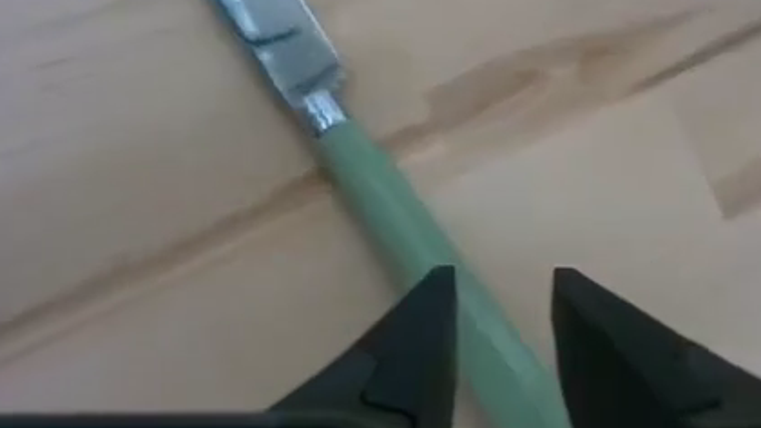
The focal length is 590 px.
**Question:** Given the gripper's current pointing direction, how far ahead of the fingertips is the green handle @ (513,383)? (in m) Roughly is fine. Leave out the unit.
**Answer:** 0.02

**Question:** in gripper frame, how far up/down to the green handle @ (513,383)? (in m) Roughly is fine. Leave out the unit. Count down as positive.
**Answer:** 0.04

